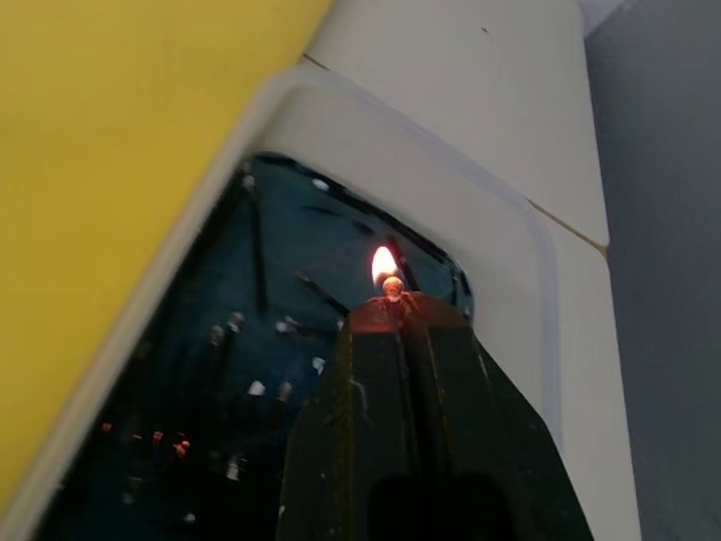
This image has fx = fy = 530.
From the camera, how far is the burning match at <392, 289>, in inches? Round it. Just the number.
4

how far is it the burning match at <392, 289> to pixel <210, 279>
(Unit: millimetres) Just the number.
105

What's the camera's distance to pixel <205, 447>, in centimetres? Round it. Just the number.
16

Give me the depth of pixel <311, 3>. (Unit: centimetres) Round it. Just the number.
31

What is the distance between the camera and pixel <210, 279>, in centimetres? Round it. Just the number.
18

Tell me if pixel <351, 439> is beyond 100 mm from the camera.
No.

